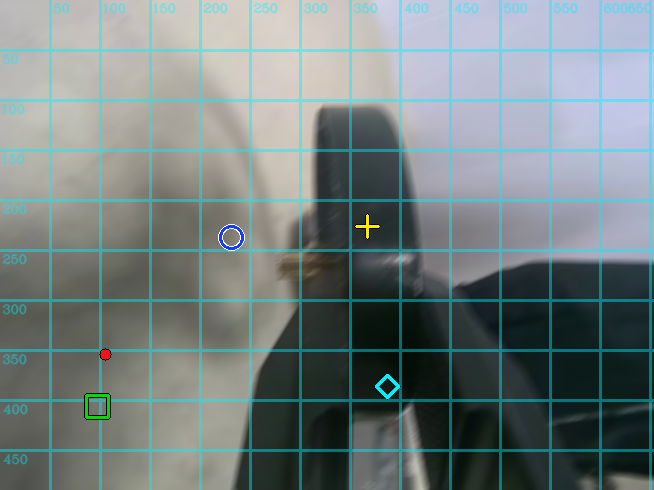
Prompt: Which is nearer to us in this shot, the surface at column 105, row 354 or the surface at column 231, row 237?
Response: the surface at column 105, row 354

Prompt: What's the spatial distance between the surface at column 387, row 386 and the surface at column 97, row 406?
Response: 2.6 in

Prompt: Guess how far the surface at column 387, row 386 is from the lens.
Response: 3.1 in

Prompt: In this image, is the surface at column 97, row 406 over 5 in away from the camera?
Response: no

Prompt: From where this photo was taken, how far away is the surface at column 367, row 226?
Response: 3.0 in

